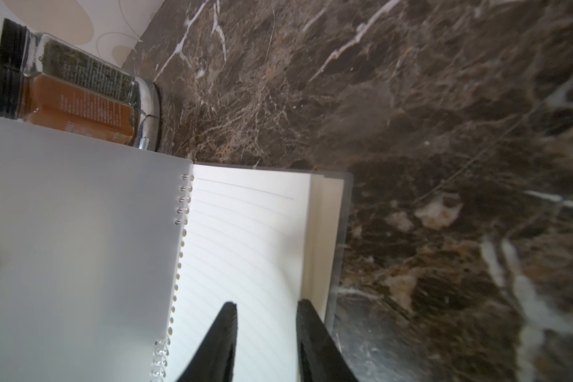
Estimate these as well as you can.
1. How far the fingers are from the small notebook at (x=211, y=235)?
3.6 in.
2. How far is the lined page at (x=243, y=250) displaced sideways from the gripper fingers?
0.7 in to the left.
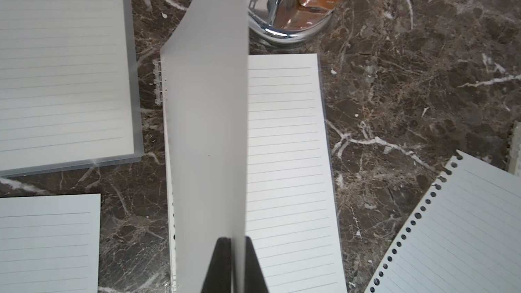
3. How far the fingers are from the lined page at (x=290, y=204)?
6.8 in.
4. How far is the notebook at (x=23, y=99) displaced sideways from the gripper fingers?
7.5 in to the left.
